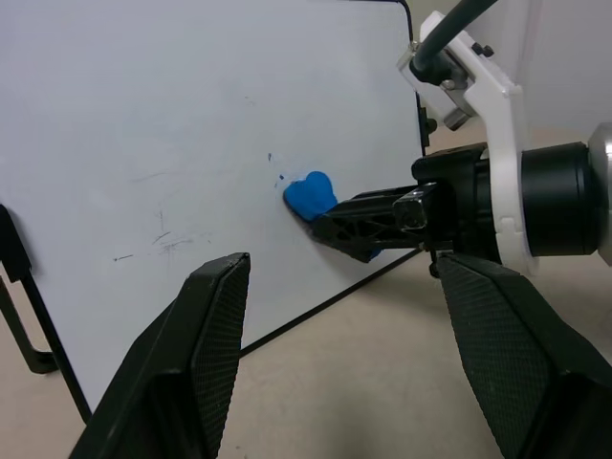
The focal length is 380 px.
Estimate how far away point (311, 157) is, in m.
0.24
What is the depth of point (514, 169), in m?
0.14
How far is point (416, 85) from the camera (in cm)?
16.8
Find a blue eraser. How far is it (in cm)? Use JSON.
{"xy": [309, 196], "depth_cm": 22.8}
